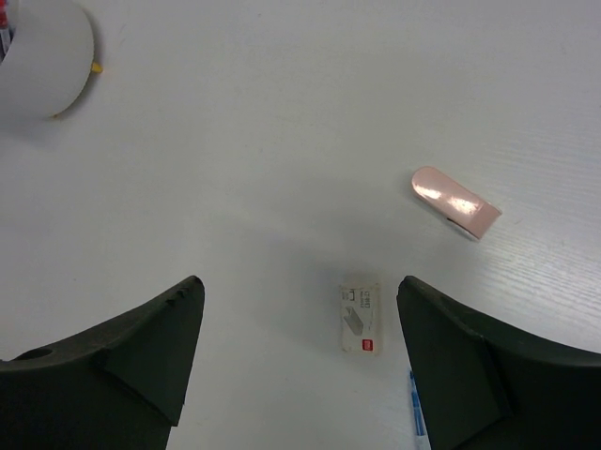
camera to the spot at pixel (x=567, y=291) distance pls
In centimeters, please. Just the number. 24.8
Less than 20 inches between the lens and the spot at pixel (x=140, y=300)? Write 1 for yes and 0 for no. 1
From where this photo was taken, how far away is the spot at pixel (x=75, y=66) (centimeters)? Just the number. 39.9
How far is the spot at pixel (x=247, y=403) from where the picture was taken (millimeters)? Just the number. 333
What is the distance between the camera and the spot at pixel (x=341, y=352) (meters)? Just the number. 0.304
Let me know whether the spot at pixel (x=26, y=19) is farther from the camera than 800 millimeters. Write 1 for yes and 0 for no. 0
